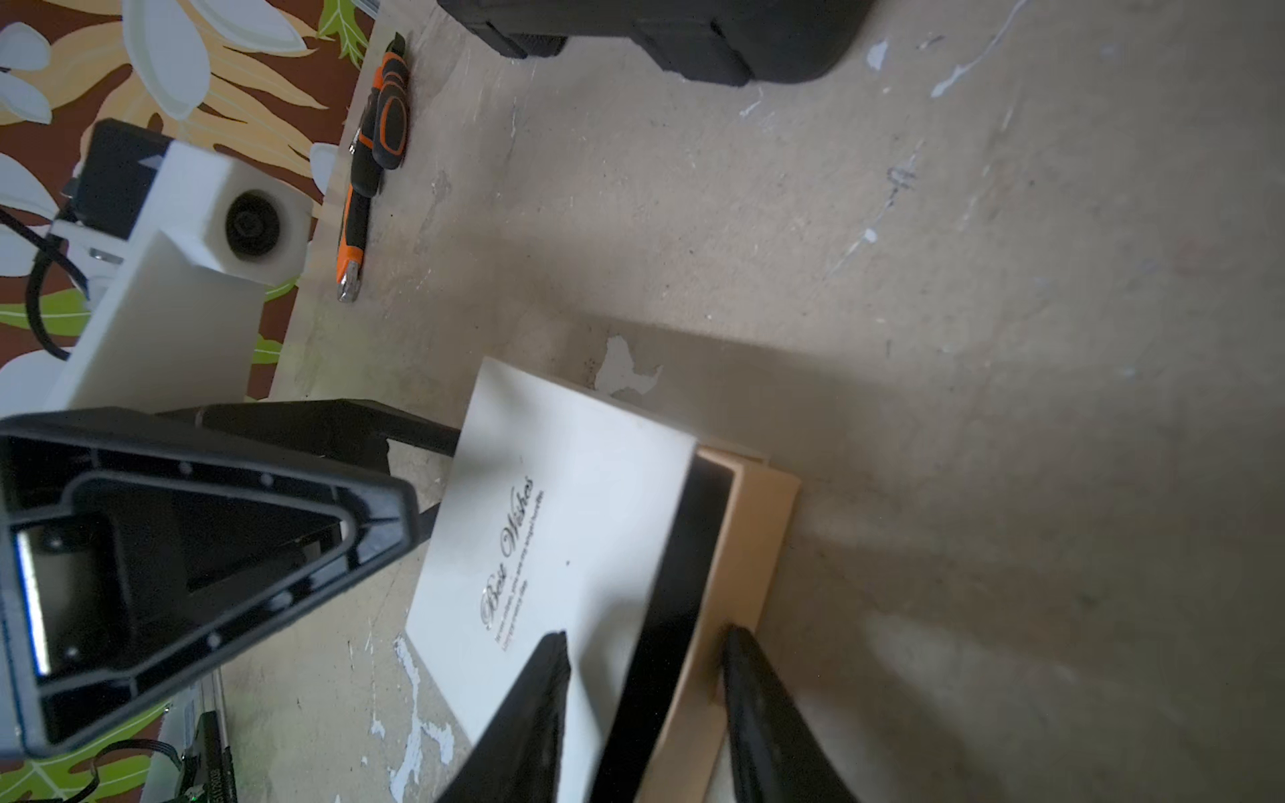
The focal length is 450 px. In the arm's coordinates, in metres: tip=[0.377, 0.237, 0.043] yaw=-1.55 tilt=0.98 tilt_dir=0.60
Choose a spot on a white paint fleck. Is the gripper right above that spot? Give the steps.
White paint fleck: at (618, 377)
Where the gripper would land: (642, 657)
Offset right in the image ≈ -0.034 m
Offset up in the image ≈ 0.075 m
Image right, in the arm's axes = (cos(yaw), sin(yaw)) = (cos(-1.55), sin(-1.55)) = (0.021, -1.000)
Image up, in the arm's axes = (-sin(yaw), cos(yaw)) = (1.000, 0.021)
Move = offset right * image right + offset up * image up = -0.034 * (0.021, -1.000) + 0.075 * (1.000, 0.021) = (0.074, 0.036) m
Goal = tip + move = (0.377, 0.237) + (0.074, 0.036) = (0.451, 0.273) m
Distance to move = sqrt(0.074^2 + 0.036^2) = 0.082 m
Lined up (within 0.02 m)? 0.082 >= 0.02, so no
